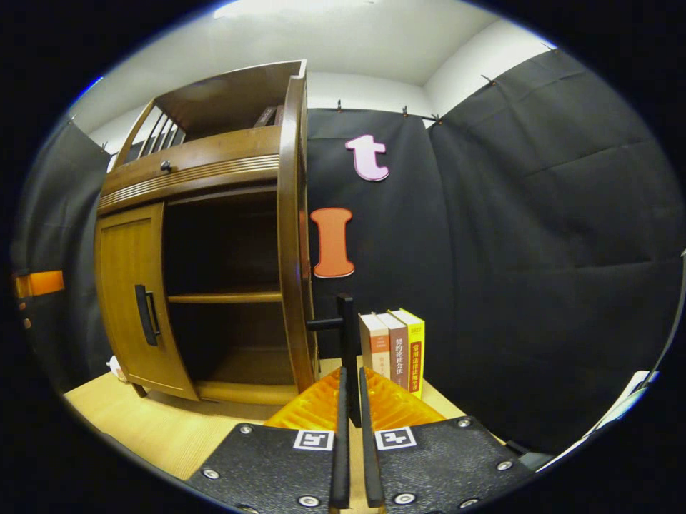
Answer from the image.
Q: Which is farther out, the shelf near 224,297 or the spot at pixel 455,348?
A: The spot at pixel 455,348.
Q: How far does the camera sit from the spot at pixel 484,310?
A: 82.9 centimeters.
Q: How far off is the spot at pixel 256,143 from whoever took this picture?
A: 39.5 centimeters.
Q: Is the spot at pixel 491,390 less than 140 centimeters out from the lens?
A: Yes.
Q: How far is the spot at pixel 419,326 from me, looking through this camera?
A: 46.2 centimeters.
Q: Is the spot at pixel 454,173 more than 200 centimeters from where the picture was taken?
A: No.
